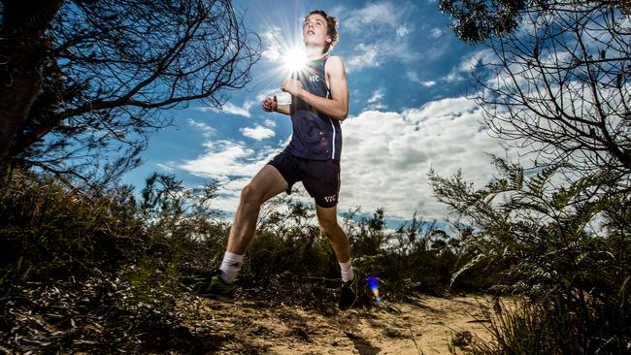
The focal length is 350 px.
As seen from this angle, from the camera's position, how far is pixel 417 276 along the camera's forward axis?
5.25 metres

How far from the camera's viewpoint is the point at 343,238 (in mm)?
3242

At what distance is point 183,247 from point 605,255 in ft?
12.6

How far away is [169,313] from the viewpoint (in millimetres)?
2328

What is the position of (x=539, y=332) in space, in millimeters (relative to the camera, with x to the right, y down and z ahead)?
(1047, 725, 1659)

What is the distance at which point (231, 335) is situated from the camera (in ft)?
7.75

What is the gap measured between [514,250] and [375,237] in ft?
15.5

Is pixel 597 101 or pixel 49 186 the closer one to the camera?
pixel 597 101

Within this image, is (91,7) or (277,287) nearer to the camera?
(277,287)

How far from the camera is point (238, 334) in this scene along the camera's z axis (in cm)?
241

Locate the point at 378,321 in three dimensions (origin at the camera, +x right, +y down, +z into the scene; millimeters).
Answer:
(576, 1326, 3262)

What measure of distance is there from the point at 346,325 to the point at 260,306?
30.6 inches

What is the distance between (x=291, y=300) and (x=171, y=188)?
290cm

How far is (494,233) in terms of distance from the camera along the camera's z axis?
6.32 feet

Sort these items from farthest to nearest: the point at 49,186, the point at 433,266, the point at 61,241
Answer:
the point at 433,266, the point at 49,186, the point at 61,241

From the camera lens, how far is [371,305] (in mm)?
3836

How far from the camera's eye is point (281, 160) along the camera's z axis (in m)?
3.06

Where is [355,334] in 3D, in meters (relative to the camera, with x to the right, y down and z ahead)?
(0.32, 1.24, 2.81)

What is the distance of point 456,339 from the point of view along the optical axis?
2637 mm

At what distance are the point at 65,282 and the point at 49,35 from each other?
129 inches

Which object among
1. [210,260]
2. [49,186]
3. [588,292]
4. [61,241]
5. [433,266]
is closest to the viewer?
[588,292]

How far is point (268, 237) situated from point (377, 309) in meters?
1.68

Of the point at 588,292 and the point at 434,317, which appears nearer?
the point at 588,292
